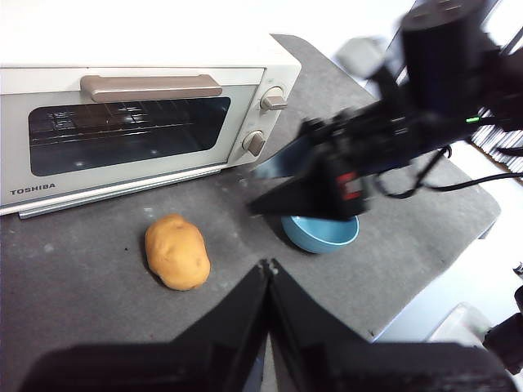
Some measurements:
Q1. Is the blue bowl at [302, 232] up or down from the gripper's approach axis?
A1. Go down.

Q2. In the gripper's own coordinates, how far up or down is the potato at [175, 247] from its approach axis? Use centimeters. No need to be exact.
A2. It's 12cm down in the gripper's frame.

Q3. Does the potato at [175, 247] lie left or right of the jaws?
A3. Left, as far as I can tell.

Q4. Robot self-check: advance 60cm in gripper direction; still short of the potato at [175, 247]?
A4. no

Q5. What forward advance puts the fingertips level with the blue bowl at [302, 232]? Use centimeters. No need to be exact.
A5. 34cm.

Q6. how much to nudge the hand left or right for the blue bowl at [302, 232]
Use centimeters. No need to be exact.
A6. 5cm to the right, more or less.

